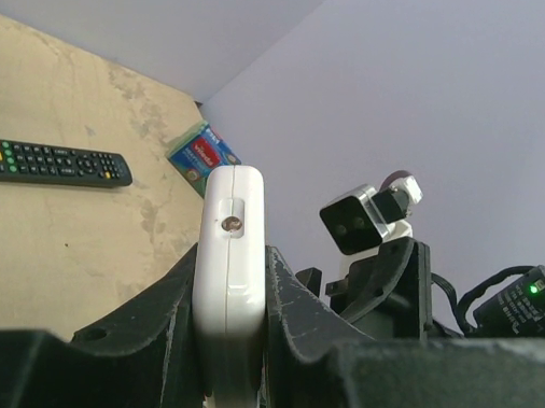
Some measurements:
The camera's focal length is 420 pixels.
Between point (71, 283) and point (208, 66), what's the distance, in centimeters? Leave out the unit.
57.5
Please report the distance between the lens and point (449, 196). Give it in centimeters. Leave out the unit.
71.6
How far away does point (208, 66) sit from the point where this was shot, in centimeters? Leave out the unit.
85.5
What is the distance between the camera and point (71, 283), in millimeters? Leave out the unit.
415
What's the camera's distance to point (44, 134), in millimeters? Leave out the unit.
493
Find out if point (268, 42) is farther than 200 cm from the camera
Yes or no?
No
